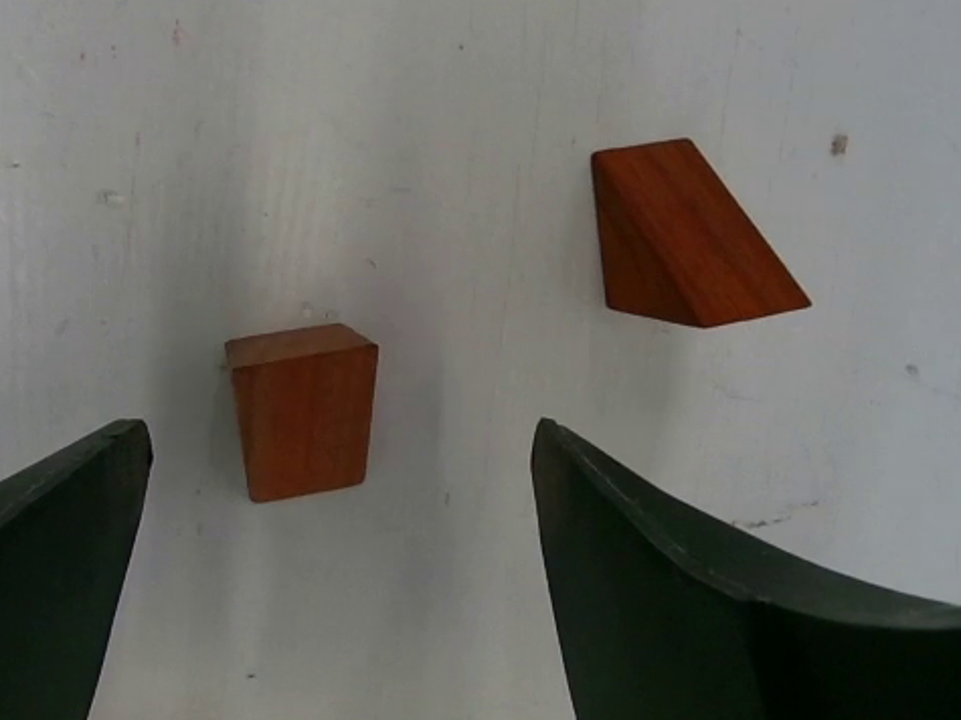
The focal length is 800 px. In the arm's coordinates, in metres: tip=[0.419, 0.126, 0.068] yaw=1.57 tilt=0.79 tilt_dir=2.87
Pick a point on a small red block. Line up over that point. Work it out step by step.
Small red block: at (304, 409)
Spot straight below the gripper: (315, 417)
Error right in the image ~ -0.003 m
Error up in the image ~ 0.002 m
Image right, in the arm's axes = (cos(yaw), sin(yaw)) = (cos(1.57), sin(1.57)) = (0.001, 1.000)
Image up, in the arm's axes = (-sin(yaw), cos(yaw)) = (-1.000, 0.001)
Move = error right * image right + error up * image up = -0.003 * (0.001, 1.000) + 0.002 * (-1.000, 0.001) = (-0.002, -0.003) m
Goal = tip + move = (0.419, 0.126) + (-0.002, -0.003) = (0.417, 0.123) m
Length of the move = sqrt((-0.002)**2 + (-0.003)**2) = 0.004 m
Lined up before the move (within 0.02 m)? 0.004 < 0.02, so yes
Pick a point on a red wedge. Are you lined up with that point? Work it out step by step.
Red wedge: at (694, 243)
Spot straight below the gripper: (315, 417)
Error right in the image ~ 0.091 m
Error up in the image ~ 0.038 m
Image right, in the arm's axes = (cos(yaw), sin(yaw)) = (cos(1.57), sin(1.57)) = (0.001, 1.000)
Image up, in the arm's axes = (-sin(yaw), cos(yaw)) = (-1.000, 0.001)
Move = error right * image right + error up * image up = 0.091 * (0.001, 1.000) + 0.038 * (-1.000, 0.001) = (-0.038, 0.091) m
Goal = tip + move = (0.419, 0.126) + (-0.038, 0.091) = (0.381, 0.217) m
Length of the move = sqrt((-0.038)**2 + 0.091**2) = 0.099 m
Lined up (within 0.02 m)? 0.099 >= 0.02, so no
